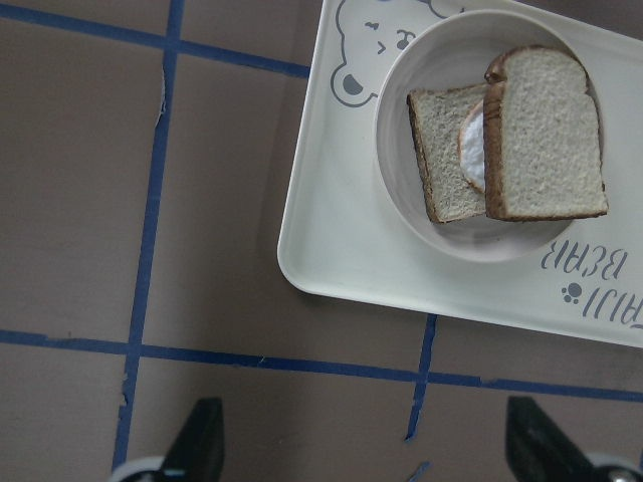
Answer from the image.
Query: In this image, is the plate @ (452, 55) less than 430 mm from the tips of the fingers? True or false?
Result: true
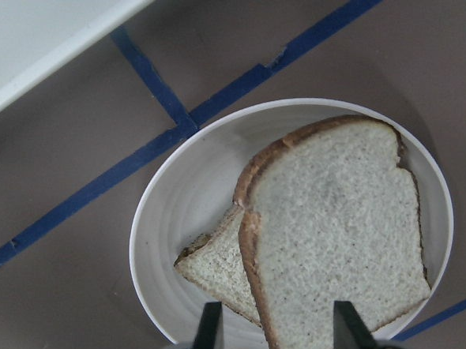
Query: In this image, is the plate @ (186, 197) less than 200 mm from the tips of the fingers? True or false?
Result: true
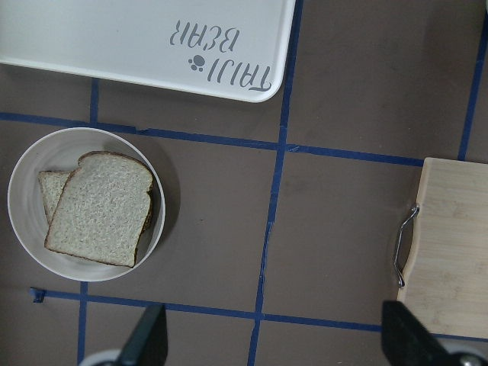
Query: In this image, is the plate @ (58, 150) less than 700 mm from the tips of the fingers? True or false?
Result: true
